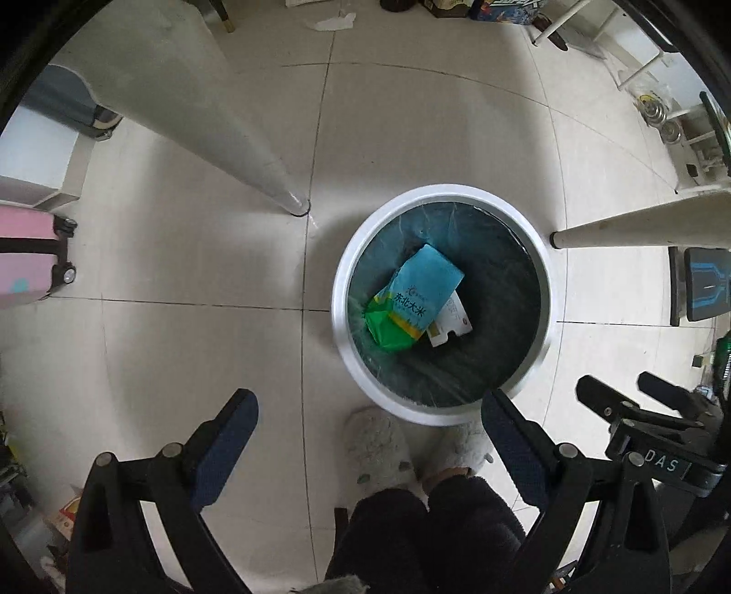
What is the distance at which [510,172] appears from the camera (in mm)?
525

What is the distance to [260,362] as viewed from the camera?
54.6 centimetres

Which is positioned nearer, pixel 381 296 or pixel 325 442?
pixel 381 296

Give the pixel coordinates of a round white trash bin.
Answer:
(343, 329)

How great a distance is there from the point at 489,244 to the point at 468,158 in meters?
0.317

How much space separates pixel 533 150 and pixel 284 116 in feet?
1.945

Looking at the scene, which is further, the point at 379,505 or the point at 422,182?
the point at 422,182

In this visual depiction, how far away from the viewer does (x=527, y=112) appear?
506mm

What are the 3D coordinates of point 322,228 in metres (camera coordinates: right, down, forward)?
(-0.087, -0.158, 0.523)

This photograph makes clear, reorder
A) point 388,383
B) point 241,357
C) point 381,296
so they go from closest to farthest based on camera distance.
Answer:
point 388,383 < point 381,296 < point 241,357

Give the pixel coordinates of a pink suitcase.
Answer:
(28, 261)

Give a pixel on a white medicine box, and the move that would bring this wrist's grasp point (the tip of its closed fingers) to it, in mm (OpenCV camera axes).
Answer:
(452, 320), offset (136, -19, 304)

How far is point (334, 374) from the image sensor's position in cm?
55.6

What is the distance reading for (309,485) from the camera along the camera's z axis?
0.588m

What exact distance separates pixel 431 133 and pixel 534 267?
16.22 inches

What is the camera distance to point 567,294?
22.06 inches

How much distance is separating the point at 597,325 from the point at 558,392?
217 millimetres

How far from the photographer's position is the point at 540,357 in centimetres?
26.7

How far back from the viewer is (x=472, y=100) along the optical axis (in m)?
0.500

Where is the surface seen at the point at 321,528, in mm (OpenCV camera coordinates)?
(-129, 616, 607)
